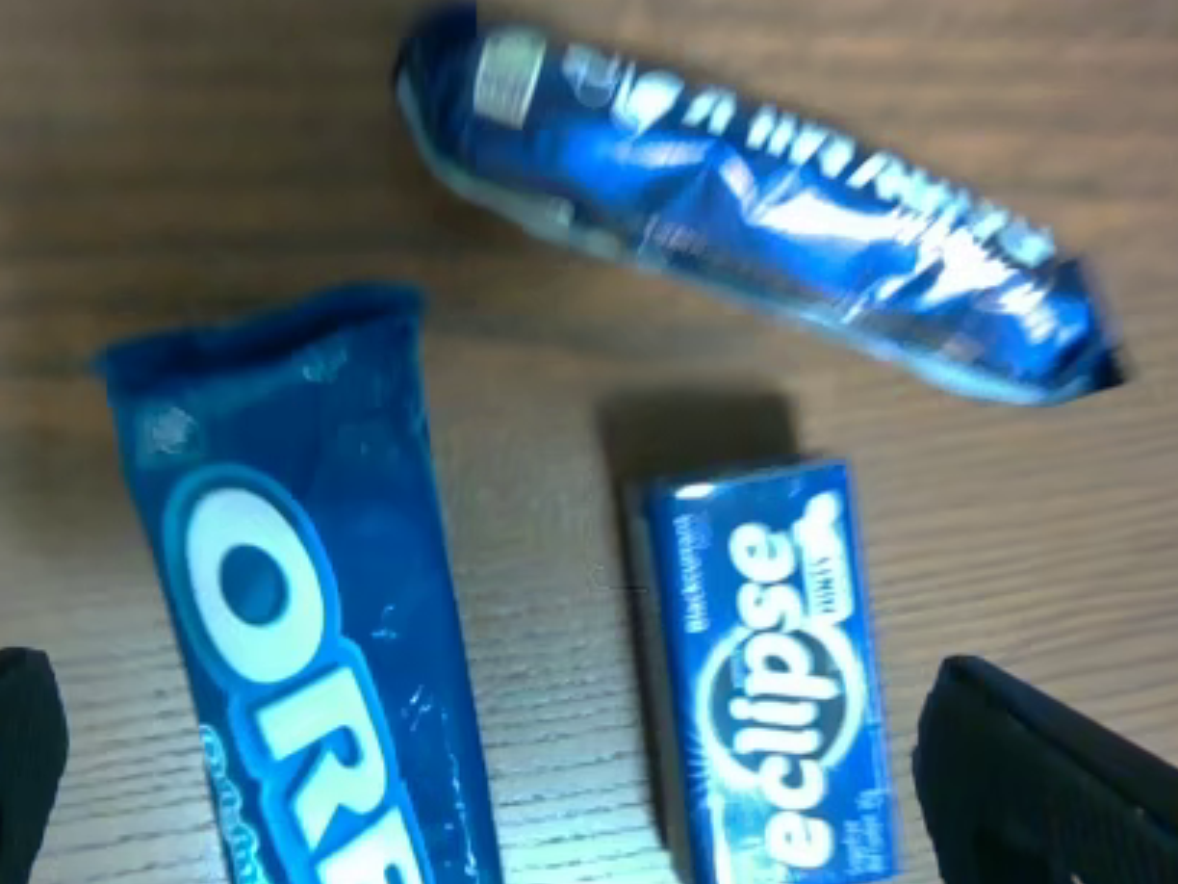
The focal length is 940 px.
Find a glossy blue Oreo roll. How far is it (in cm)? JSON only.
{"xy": [267, 405], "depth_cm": 14.3}
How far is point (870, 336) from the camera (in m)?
0.18
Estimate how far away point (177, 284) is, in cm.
17.6
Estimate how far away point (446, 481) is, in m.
0.18
